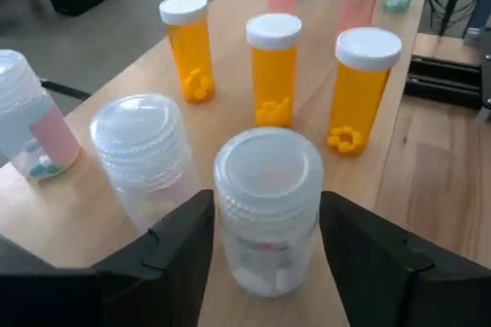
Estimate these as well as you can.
Operator: After rotating the image 360 degrees, is the white cap located at (368, 45) on the right or left of the pink bottle located at (282, 5)?
Robot: right
Operator: If the image is turned a quarter turn clockwise, does the pink bottle located at (282, 5) end up lower or higher than the white cap located at (368, 45)?
Robot: higher
